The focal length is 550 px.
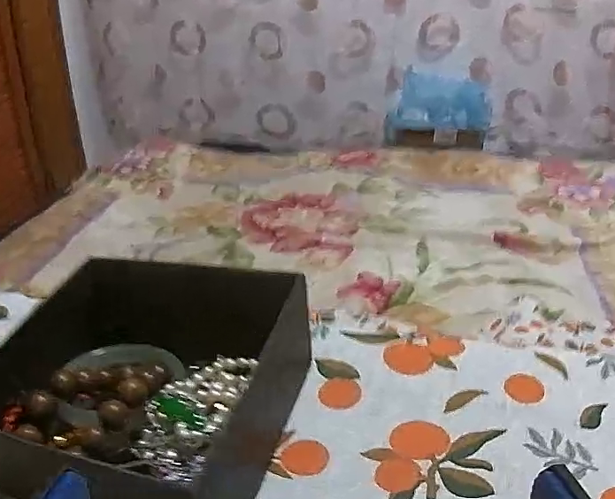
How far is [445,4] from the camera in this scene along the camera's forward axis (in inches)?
70.98

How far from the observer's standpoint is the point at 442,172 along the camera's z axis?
1264 mm

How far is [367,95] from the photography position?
2.02 meters

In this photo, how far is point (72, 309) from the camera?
273 mm

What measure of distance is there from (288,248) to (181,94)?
1.39 metres

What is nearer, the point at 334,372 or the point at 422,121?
the point at 334,372

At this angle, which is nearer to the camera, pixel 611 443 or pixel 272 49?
pixel 611 443

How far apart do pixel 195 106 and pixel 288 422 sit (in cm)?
206.6

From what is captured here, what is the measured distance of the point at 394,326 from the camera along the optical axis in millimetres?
752

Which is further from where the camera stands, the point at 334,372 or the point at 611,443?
the point at 334,372

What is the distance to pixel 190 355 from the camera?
0.940 feet

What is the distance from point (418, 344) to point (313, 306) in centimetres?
53.9

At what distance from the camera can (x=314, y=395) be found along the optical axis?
263mm

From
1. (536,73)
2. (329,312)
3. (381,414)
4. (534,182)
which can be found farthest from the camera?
(536,73)

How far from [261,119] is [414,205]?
1.15 meters

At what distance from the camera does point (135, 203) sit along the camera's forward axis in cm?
121.8

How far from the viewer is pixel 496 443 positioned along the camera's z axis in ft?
0.74

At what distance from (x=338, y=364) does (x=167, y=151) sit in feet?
4.16

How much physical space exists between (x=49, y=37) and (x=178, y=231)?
56.34 inches

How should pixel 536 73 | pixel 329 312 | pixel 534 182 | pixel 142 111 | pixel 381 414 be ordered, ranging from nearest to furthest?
pixel 381 414 < pixel 329 312 < pixel 534 182 < pixel 536 73 < pixel 142 111

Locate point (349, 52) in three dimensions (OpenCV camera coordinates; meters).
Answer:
(0.153, -0.742, 1.952)

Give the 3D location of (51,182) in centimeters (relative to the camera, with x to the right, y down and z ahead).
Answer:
(-68.4, -19.6, 135.2)

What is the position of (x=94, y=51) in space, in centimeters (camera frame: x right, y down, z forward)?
(-90.1, -86.9, 210.9)
